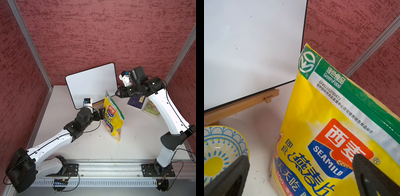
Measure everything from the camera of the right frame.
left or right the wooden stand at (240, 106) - left
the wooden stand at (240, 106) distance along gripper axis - 16 centimetres
